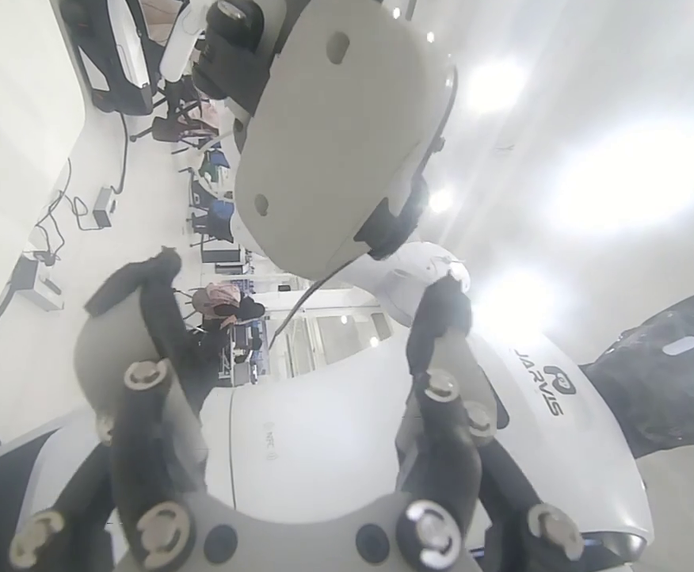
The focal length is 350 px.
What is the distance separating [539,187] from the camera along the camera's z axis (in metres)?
6.199

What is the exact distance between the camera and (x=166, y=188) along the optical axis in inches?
162.10

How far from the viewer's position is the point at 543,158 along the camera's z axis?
6051 millimetres

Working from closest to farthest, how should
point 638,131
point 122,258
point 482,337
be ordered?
point 482,337 < point 122,258 < point 638,131

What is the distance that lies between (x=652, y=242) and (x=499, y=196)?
2365 millimetres

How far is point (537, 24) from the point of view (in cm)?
571.0

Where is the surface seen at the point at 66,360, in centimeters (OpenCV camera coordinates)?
(-146.8, 38.7, 167.0)

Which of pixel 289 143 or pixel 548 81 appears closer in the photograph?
pixel 289 143

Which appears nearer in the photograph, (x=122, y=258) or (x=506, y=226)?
(x=122, y=258)

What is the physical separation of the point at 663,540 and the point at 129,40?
6296 mm

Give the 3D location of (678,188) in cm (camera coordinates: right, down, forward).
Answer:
(392.4, -116.8, 478.9)

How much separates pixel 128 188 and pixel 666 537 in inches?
240.68

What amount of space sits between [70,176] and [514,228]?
6.639 metres

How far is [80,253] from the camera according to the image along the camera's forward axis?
1846 millimetres

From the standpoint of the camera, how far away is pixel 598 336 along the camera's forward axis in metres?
5.723

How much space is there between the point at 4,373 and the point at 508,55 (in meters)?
7.410

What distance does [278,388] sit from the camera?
42.5 centimetres

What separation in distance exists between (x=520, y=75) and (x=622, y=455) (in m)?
7.091

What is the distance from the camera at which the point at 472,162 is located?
23.284ft

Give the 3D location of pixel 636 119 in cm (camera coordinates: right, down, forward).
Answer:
(362.4, -211.6, 502.4)

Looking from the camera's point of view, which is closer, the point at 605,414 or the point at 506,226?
the point at 605,414

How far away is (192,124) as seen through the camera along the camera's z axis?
113.83 inches

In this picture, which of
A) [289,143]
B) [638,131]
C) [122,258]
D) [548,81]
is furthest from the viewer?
[548,81]
